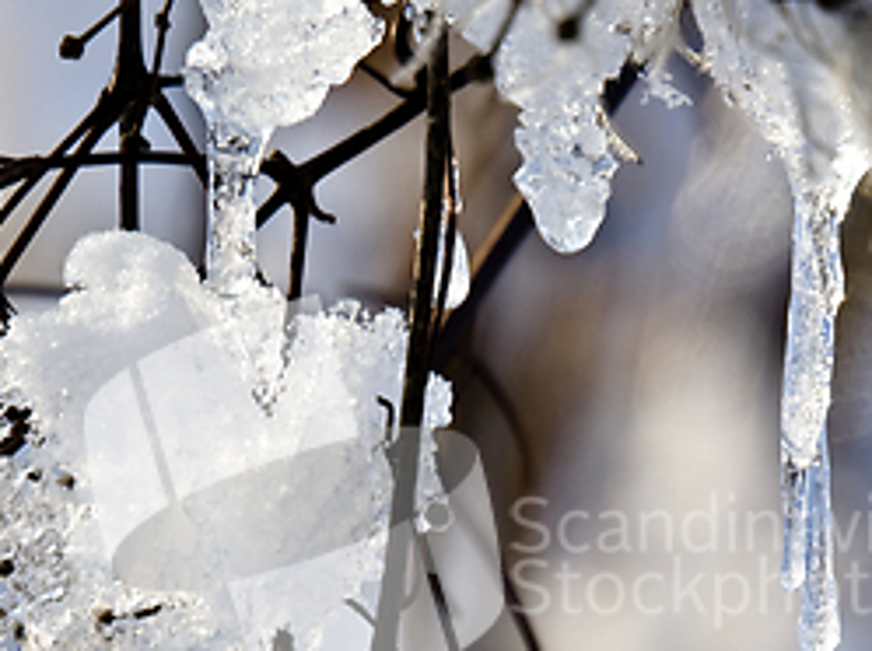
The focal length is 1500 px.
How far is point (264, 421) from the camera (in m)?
0.14
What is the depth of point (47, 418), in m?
0.14
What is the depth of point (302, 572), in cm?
14.0
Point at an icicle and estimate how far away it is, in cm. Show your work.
Location: (814, 393)
Edge pixels: (803, 649), (842, 148)
Span in pixels = √((842 − 803)² + (649 − 148)²) = 503 px
Real span ≈ 4.9 cm
Depth = focal length × real span ÷ span in pixels = 1500 × 4.9 ÷ 503 = 14.6 cm
